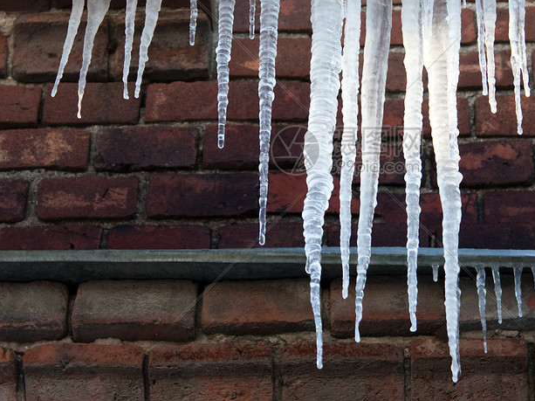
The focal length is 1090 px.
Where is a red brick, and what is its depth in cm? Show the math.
Location: (134, 310)
Edges: (72, 312), (195, 308)
Size in pixels = sqrt((195 - 72)**2 + (312 - 308)**2) = 123 px
Actual size ~ 20.3 cm
Depth = focal length * actual size / size in pixels = 1090 * 20.3 / 123 = 179.9 cm
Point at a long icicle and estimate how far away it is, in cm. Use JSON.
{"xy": [372, 102], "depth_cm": 162.3}
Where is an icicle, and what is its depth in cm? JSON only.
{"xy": [323, 103], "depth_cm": 158.9}
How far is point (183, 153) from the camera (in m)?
1.988
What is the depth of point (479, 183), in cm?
196.6
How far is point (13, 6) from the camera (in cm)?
210.0
